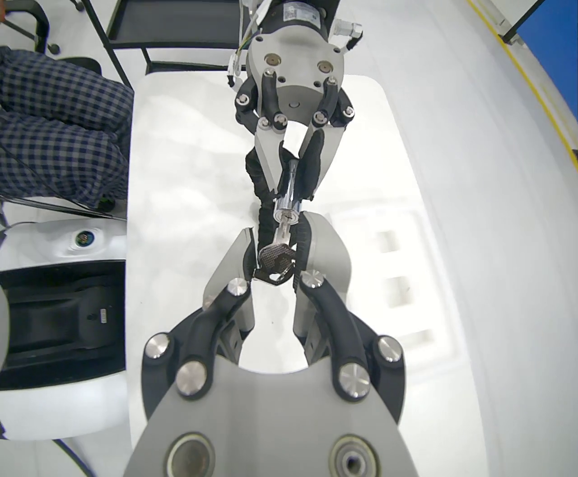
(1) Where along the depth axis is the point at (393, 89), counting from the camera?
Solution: 140 cm, roughly.
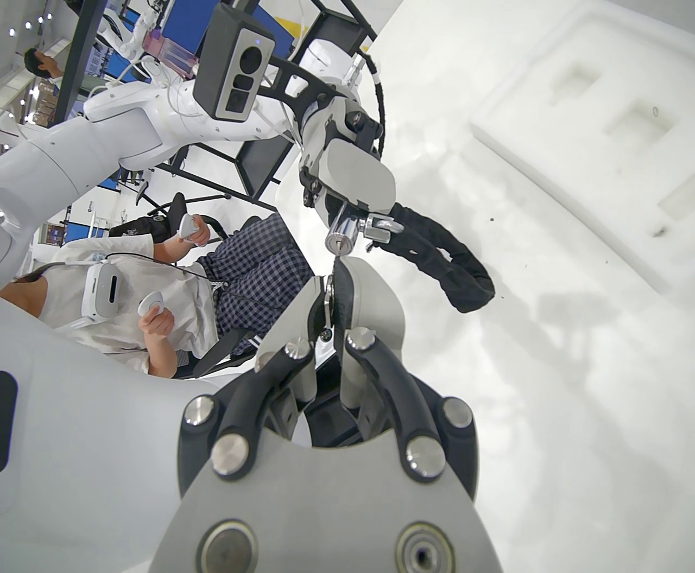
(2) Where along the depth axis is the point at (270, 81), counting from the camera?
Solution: 23 cm, roughly.
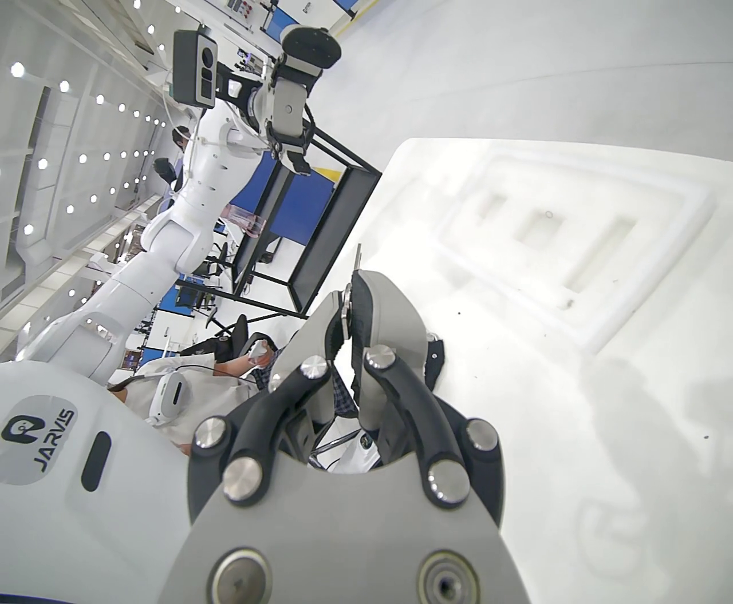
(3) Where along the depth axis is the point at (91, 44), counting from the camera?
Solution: 338 cm, roughly.
